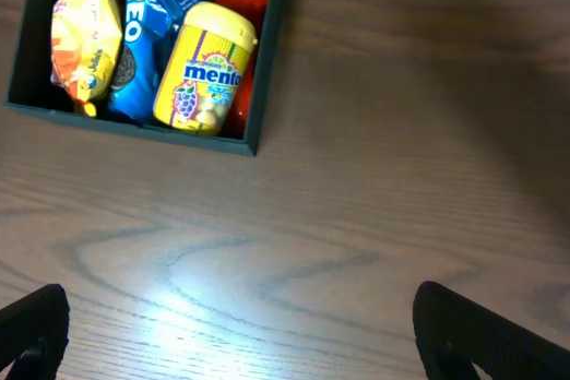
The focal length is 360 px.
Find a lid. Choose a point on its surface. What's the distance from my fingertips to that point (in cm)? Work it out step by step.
Where the fingertips would meet: pixel (235, 312), depth ~ 9.5 cm
Lid: pixel (209, 15), depth ~ 24.8 cm
Ahead = object depth - fingertip depth = 24.8 - 9.5 = 15.3 cm
Right of the fingertips ~ -1.9 cm
Down from the fingertips ~ -15.2 cm
Distance = sqrt(ahead**2 + right**2 + down**2) = sqrt(15.3**2 + (-1.9)**2 + (-15.2)**2) = 21.7 cm
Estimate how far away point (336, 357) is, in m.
0.307
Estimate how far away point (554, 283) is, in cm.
28.9
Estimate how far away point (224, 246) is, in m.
0.326
